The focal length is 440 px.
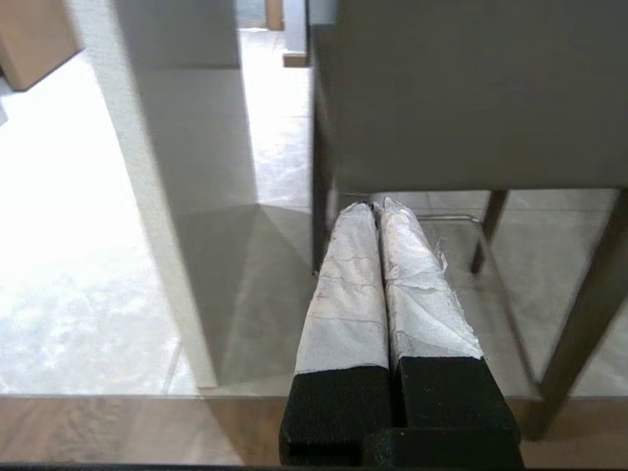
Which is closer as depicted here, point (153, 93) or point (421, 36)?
point (421, 36)

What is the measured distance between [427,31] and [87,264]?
3.285 feet

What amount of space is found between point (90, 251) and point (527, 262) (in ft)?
3.544

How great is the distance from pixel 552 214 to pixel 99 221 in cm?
124.9

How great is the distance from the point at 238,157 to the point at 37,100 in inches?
51.30

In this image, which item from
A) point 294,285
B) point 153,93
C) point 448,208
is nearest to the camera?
point 153,93

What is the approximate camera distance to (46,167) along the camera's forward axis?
1.397 metres

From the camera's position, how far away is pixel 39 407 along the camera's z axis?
790mm

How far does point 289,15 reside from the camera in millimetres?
1978

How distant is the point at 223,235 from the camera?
2.767 feet

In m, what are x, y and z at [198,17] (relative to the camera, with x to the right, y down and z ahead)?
(-0.164, -0.311, 0.635)

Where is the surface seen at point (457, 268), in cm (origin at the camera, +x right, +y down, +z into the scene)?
(34.9, 8.1, 105.4)

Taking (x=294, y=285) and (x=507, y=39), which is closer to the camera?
(x=507, y=39)

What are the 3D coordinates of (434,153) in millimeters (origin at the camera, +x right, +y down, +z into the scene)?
(104, -72, 379)

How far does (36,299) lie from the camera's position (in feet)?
3.221

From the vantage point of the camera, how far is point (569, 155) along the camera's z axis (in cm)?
38.5

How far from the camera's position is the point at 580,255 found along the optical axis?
1.091 meters

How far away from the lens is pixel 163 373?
33.23 inches

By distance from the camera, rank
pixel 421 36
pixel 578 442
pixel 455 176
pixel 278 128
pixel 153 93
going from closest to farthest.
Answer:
1. pixel 421 36
2. pixel 455 176
3. pixel 153 93
4. pixel 578 442
5. pixel 278 128

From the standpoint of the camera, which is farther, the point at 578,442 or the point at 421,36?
the point at 578,442

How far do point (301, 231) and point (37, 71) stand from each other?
5.045 ft

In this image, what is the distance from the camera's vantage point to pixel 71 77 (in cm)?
196.0

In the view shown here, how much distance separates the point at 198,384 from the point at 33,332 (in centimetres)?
38.1
